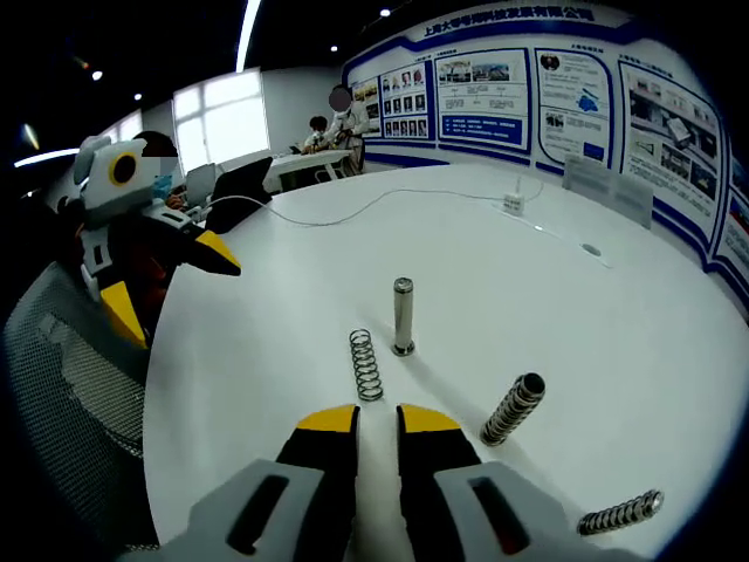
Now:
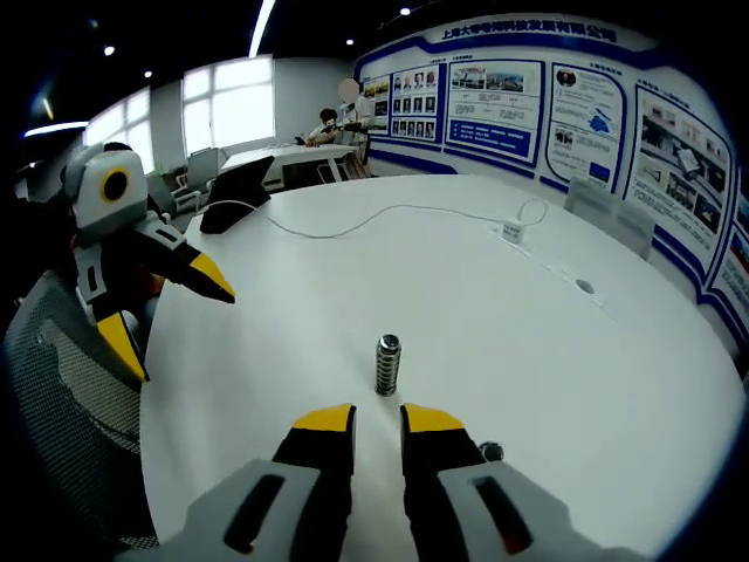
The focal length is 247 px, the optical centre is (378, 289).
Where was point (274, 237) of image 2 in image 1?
[277, 229]
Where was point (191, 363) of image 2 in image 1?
[196, 346]
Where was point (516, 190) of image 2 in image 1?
[513, 173]
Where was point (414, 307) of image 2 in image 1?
[422, 274]
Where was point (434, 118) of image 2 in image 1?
[426, 116]
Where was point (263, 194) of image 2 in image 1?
[265, 195]
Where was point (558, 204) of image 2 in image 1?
[556, 184]
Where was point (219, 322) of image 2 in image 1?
[225, 311]
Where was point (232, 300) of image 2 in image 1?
[238, 272]
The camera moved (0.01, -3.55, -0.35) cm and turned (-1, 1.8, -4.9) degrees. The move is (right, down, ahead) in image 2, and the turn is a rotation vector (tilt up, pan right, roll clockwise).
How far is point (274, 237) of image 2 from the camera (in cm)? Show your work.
Match in image 1: (277, 229)
Lens distortion: too large to triangulate
Depth by eye ≈ 38.8 cm
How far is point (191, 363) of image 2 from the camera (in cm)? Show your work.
Match in image 1: (196, 346)
Lens distortion: too large to triangulate
Depth by eye ≈ 17.9 cm
